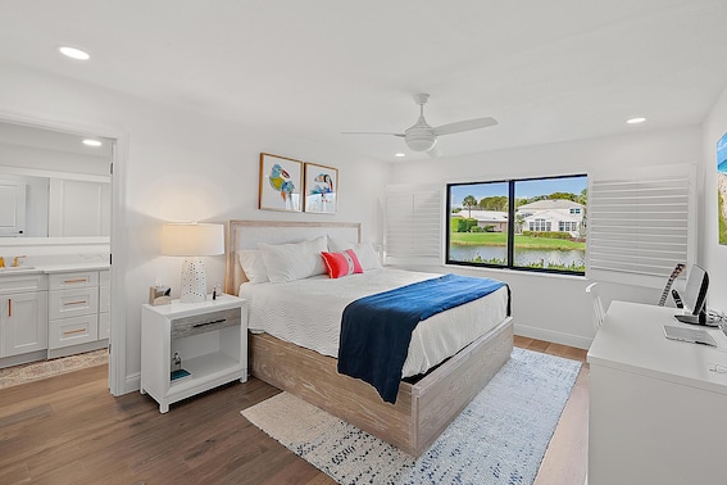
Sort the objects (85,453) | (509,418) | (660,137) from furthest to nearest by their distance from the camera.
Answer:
1. (660,137)
2. (509,418)
3. (85,453)

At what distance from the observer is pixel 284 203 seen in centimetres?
406

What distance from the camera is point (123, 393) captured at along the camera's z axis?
2928 millimetres

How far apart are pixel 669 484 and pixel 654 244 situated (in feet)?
9.32

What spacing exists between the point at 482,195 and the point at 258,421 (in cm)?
401

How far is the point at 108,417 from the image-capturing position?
8.49ft

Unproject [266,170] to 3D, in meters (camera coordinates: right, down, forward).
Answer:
(-1.06, -0.80, 3.86)

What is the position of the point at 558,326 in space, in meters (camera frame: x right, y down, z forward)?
(2.35, 1.00, 4.26)

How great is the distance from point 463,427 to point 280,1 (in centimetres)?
279

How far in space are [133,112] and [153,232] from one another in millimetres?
1002

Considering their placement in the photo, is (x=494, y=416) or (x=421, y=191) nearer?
(x=494, y=416)

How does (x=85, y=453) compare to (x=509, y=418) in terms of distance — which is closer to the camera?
(x=85, y=453)

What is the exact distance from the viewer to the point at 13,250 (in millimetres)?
3781

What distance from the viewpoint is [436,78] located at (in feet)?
8.06

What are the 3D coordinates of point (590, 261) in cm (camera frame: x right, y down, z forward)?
(254, 20, 393)

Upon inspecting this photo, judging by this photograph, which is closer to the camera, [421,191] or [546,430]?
[546,430]

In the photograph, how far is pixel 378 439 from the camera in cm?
234

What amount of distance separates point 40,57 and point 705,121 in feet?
17.4

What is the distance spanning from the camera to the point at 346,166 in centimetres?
492

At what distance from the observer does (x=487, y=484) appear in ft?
6.49

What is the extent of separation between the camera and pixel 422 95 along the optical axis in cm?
271

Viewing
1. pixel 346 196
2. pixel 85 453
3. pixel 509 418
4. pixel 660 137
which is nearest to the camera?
pixel 85 453

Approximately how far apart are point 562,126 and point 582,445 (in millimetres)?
2854
